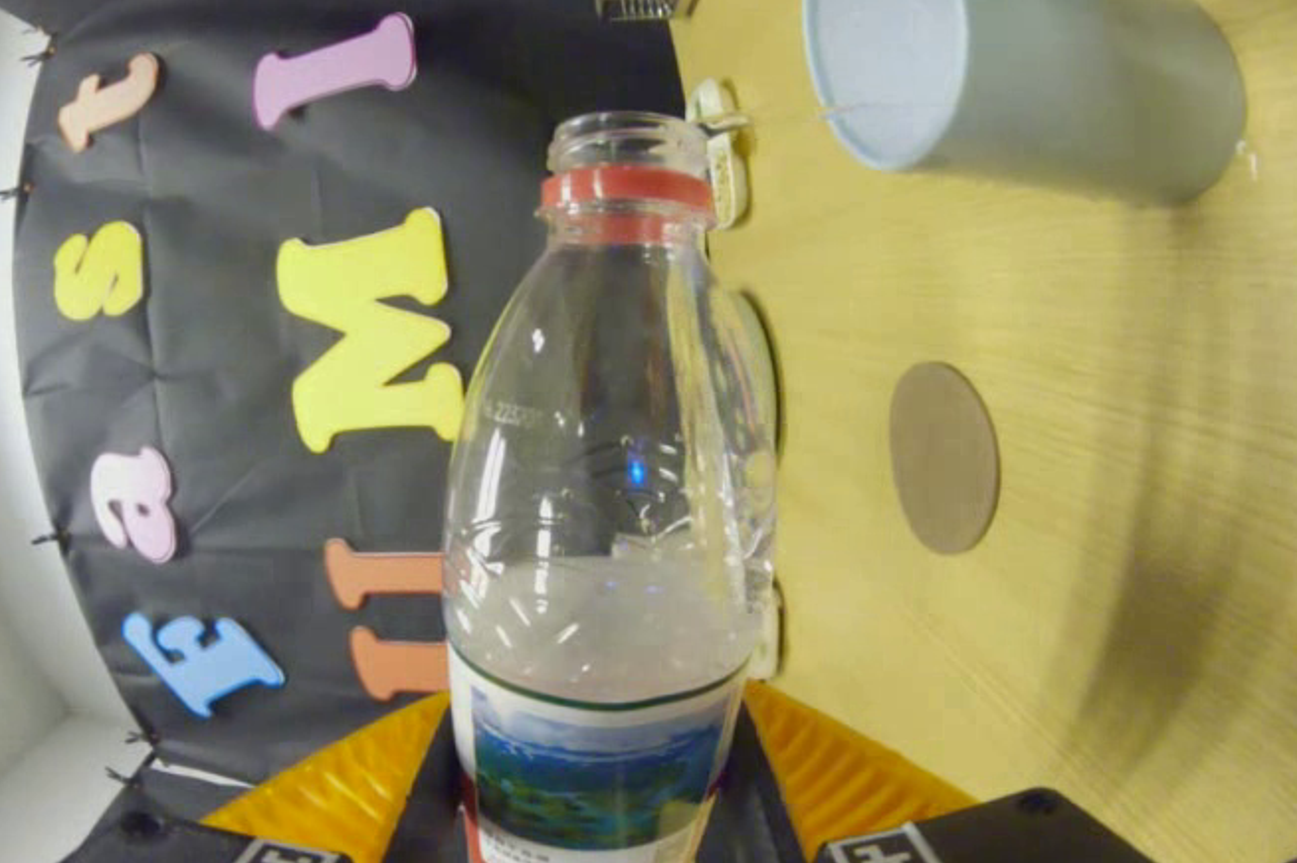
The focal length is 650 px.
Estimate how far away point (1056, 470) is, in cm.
20.1
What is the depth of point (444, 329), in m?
0.81
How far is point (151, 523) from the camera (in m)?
0.94
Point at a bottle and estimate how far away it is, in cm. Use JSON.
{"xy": [612, 464], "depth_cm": 9.2}
